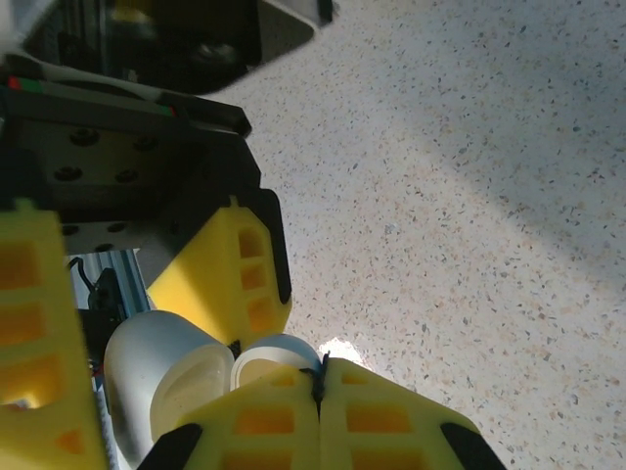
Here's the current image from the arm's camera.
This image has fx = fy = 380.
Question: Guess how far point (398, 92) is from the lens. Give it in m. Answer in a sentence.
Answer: The range from the camera to point (398, 92) is 0.295 m.

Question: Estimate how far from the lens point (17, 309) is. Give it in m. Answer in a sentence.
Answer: The range from the camera to point (17, 309) is 0.071 m.

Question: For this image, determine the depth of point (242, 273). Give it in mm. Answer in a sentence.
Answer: The range from the camera to point (242, 273) is 120 mm.

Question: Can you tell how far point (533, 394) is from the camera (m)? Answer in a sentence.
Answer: The camera sees point (533, 394) at a depth of 0.198 m.

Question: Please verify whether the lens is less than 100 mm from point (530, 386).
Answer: No

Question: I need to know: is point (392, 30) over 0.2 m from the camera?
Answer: Yes

